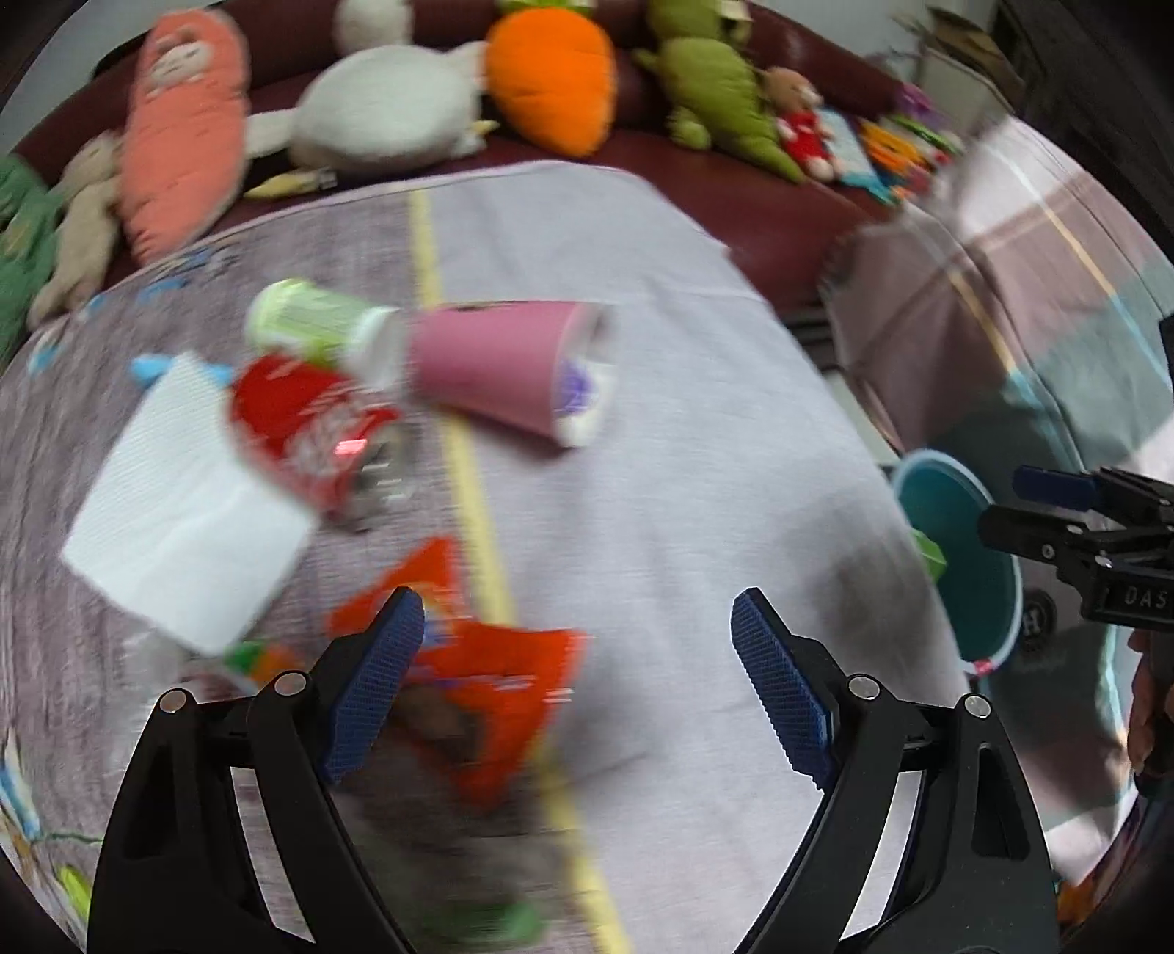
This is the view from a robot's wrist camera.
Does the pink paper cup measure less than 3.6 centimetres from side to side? No.
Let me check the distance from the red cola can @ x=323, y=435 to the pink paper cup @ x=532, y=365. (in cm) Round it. 9 centimetres.
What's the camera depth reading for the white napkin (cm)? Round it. 17 centimetres.
